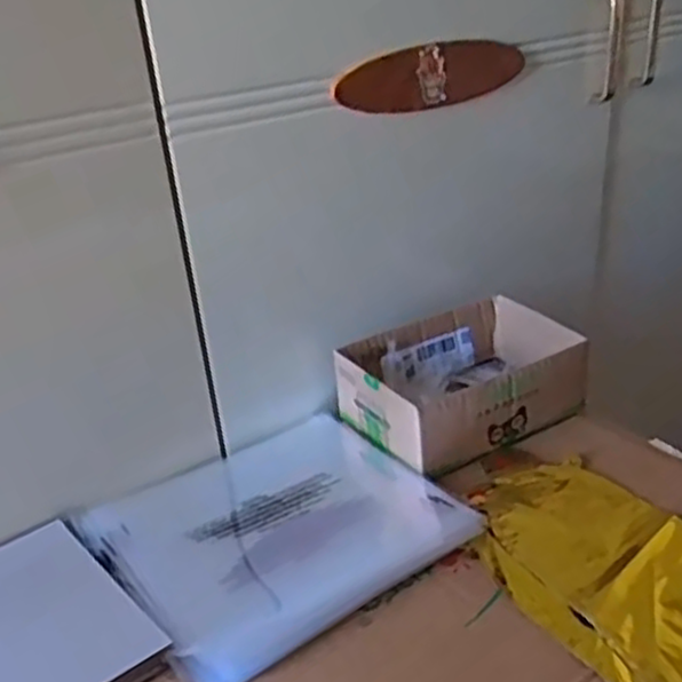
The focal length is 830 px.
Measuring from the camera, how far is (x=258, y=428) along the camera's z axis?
2.347ft

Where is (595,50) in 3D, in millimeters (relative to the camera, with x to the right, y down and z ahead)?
(243, -274, 773)

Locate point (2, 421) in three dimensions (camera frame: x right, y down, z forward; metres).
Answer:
(-0.256, 0.064, 0.687)

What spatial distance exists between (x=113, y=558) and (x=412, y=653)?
219 millimetres

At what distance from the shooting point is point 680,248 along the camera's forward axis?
1352 mm

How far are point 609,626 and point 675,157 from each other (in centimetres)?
101.8

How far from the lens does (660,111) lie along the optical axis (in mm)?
1249

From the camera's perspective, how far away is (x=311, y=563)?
56.6cm

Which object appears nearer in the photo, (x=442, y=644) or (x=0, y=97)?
(x=442, y=644)

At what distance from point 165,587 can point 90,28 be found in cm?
44.2

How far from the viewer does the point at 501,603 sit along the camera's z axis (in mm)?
527

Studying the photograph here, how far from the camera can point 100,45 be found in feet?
2.333

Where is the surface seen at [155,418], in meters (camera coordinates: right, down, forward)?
(-0.150, 0.066, 0.719)

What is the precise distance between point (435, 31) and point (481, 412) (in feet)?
1.520

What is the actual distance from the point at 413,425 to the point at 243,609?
0.186m

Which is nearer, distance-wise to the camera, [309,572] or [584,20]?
[309,572]

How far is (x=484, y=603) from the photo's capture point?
53.1 cm

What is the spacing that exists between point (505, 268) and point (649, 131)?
55.4cm

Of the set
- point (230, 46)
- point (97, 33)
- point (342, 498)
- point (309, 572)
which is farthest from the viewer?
point (230, 46)

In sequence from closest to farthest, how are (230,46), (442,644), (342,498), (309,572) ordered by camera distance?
(442,644)
(309,572)
(342,498)
(230,46)

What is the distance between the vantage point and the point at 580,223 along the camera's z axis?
88.2 cm

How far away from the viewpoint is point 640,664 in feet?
1.538

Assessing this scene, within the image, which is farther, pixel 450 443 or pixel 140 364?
pixel 140 364
